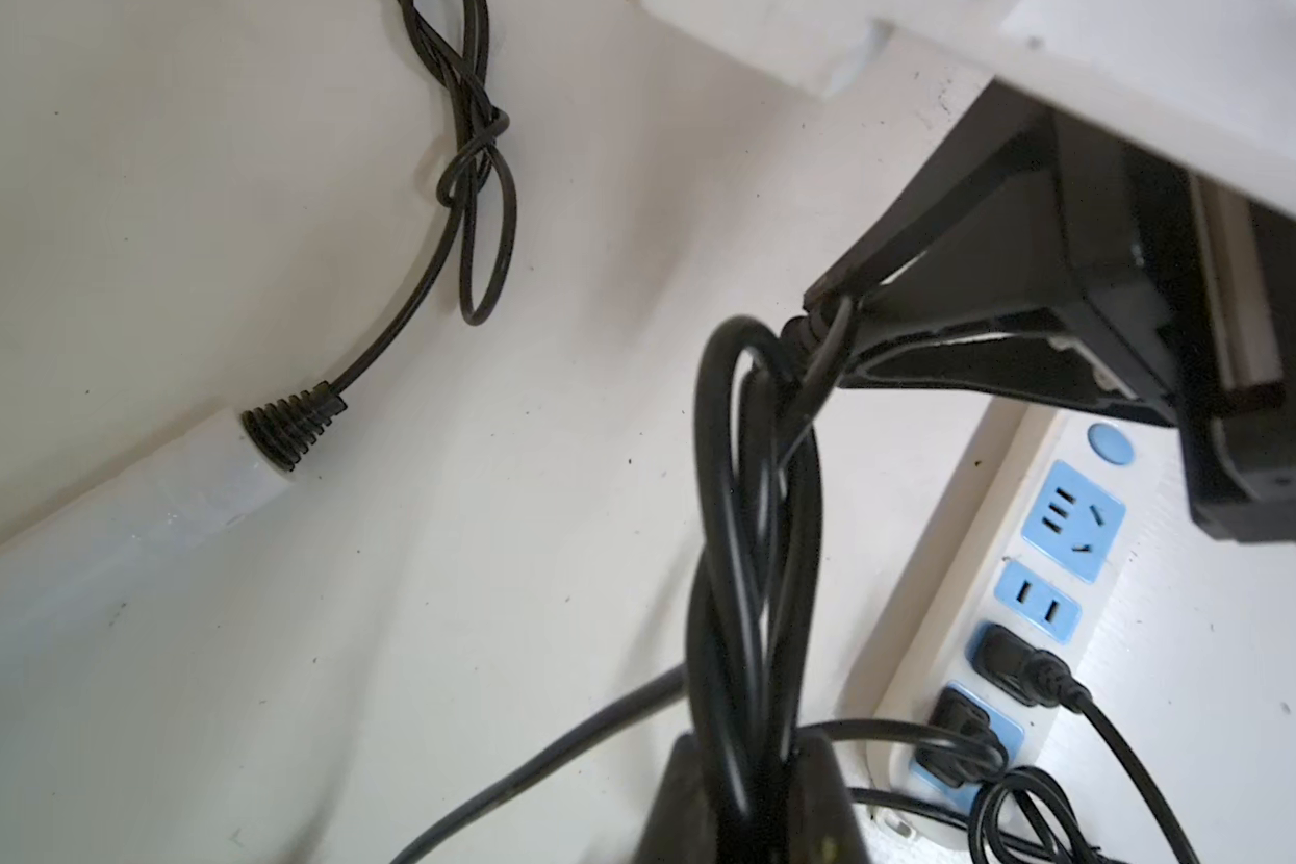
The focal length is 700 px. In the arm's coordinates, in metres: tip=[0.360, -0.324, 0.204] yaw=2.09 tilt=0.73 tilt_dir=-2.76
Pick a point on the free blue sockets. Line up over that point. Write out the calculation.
Free blue sockets: pixel (1073, 517)
Where the gripper would land: (753, 770)
Gap right in the picture ≈ 0.144 m
Gap up in the picture ≈ 0.043 m
Picture right, in the arm's axes = (cos(yaw), sin(yaw)) = (cos(2.09), sin(2.09)) = (-0.496, 0.868)
Picture up, in the arm's axes = (-sin(yaw), cos(yaw)) = (-0.868, -0.496)
Move = gap right × picture right + gap up × picture up = 0.144 × (-0.496, 0.868) + 0.043 × (-0.868, -0.496) = (-0.109, 0.104) m
Goal = tip + move = (0.360, -0.324) + (-0.109, 0.104) = (0.251, -0.220) m
Distance to move = √((-0.109)² + 0.104²) = 0.151 m
Lined up already (within 0.02 m)? 0.151 ≥ 0.02, so no
